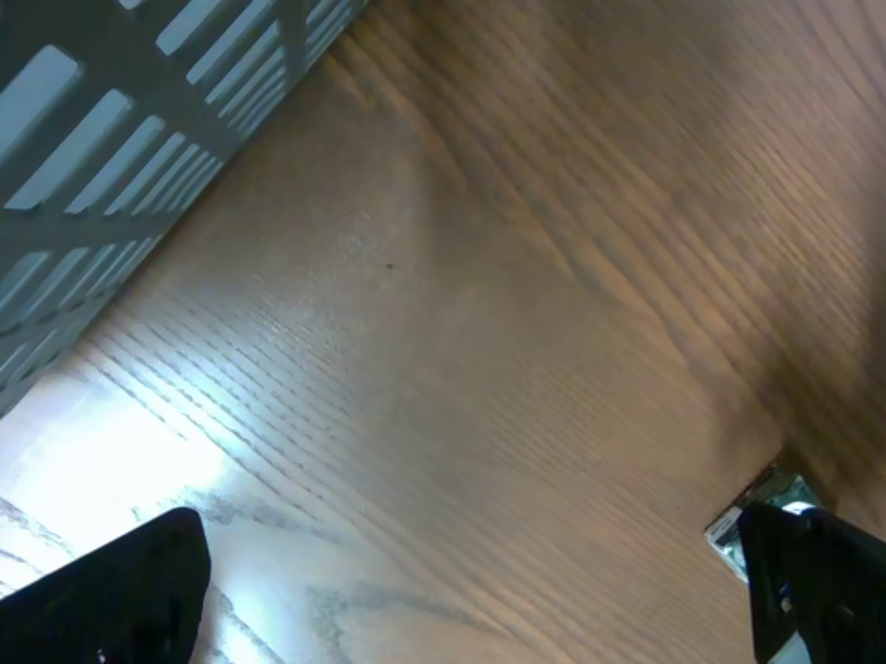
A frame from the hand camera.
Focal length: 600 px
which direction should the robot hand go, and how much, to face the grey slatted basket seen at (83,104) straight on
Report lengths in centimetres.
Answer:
7.5 centimeters to the left and 6.2 centimeters up.
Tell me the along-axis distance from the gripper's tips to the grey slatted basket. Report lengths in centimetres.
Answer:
4.8 centimeters.
